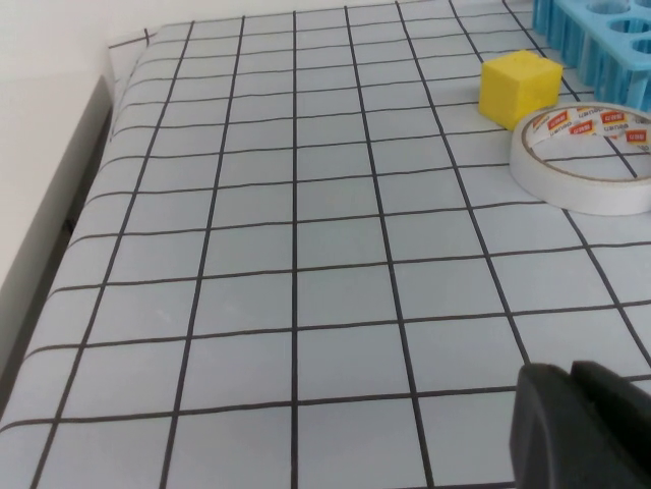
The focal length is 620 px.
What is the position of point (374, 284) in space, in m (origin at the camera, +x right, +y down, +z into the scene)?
(0.024, 0.017, 0.320)

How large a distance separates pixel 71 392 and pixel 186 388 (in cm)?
5.2

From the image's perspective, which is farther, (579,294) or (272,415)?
(579,294)

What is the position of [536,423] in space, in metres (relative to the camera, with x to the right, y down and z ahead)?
(0.033, 0.027, 0.099)

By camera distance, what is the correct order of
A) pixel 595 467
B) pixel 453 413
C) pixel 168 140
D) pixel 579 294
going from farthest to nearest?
pixel 168 140 → pixel 579 294 → pixel 453 413 → pixel 595 467

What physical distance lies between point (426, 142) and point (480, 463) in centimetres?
24.3

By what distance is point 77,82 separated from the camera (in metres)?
0.658

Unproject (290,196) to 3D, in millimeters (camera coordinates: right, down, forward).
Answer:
(-24, -35, 387)

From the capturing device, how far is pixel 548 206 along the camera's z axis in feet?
1.183

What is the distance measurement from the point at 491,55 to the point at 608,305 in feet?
0.980

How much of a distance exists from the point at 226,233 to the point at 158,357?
3.70 inches

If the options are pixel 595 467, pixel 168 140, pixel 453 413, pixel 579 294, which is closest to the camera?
pixel 595 467

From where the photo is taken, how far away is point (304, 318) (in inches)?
11.99

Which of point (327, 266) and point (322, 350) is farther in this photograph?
point (327, 266)

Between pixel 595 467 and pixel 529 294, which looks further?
pixel 529 294

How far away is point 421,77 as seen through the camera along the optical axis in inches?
19.86

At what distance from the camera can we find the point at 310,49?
0.566 metres

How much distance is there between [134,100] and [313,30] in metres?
0.195

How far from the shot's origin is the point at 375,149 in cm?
42.4

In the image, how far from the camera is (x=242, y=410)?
266 millimetres

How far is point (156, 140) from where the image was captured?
45.4 centimetres

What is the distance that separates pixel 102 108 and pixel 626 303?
0.542 m

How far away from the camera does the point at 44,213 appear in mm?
482
